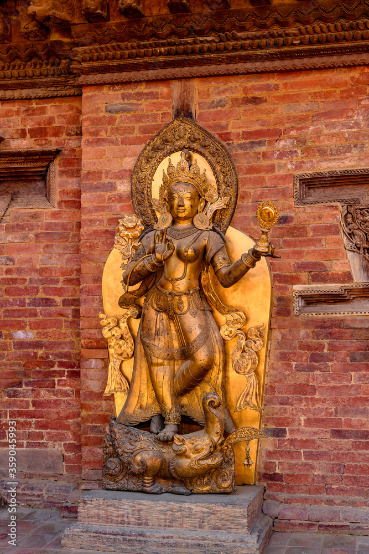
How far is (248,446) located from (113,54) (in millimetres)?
3328

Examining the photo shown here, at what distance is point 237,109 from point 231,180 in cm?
60

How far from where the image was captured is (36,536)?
14.4 feet

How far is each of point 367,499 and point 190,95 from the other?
3.41 m

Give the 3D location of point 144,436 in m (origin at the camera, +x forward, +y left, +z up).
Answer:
(4.23, 0.29, -1.13)

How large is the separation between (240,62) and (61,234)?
6.91 ft

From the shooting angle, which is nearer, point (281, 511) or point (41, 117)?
point (281, 511)

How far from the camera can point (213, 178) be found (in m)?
4.76

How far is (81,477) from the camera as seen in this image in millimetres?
5035

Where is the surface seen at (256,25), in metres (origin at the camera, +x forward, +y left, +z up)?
(4.71, -0.57, 1.99)

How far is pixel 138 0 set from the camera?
4.80m

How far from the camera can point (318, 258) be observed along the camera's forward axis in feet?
15.1

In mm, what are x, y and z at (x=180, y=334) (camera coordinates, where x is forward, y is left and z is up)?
(4414, 33, -428)

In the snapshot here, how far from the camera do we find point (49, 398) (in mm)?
5191

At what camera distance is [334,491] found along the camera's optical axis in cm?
442

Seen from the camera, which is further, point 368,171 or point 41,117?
point 41,117

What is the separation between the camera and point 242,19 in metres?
4.73

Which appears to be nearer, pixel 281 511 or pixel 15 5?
pixel 281 511

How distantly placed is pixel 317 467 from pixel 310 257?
158 centimetres

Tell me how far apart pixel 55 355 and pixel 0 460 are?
1046mm

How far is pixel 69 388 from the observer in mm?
5172
